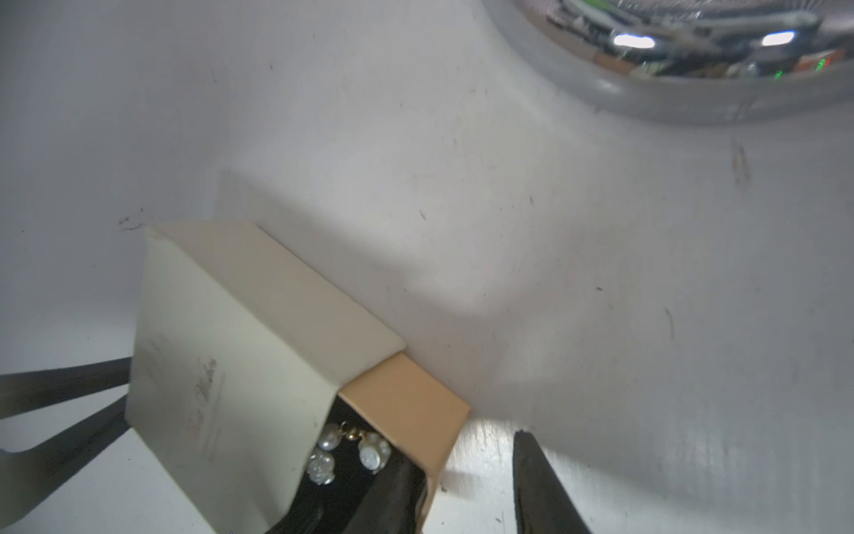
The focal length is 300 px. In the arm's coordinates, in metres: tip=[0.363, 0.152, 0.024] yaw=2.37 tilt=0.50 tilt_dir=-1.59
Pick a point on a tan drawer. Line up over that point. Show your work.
Tan drawer: pixel (406, 402)
Where the gripper would land: (451, 446)
Gap right in the image ~ -0.014 m
Gap up in the image ~ 0.012 m
Image right, in the arm's axes = (cos(yaw), sin(yaw)) = (cos(2.37), sin(2.37)) = (-0.717, 0.697)
Image up, in the arm's axes = (-sin(yaw), cos(yaw)) = (-0.697, -0.717)
Move = gap right * image right + gap up * image up = -0.014 * (-0.717, 0.697) + 0.012 * (-0.697, -0.717) = (0.002, -0.018) m
Target = tip + move = (0.363, 0.152) + (0.002, -0.018) = (0.365, 0.134) m
Distance to move = sqrt(0.002**2 + (-0.018)**2) = 0.018 m
Already lined up (within 0.02 m)? 0.018 < 0.02, so yes
